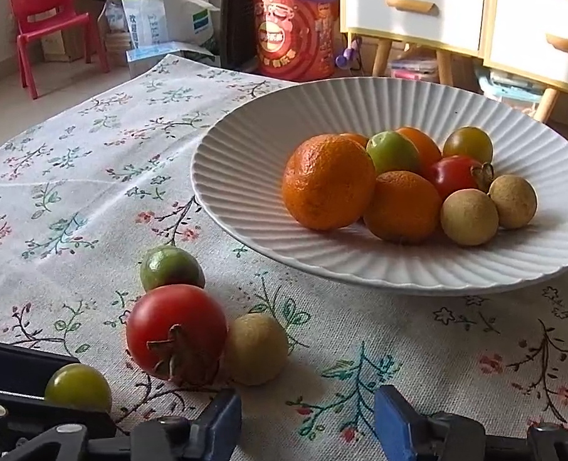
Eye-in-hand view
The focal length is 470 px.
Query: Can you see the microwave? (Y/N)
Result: N.
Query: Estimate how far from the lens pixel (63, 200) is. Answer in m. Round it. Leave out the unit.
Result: 0.29
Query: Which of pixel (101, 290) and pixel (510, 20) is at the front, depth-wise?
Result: pixel (101, 290)
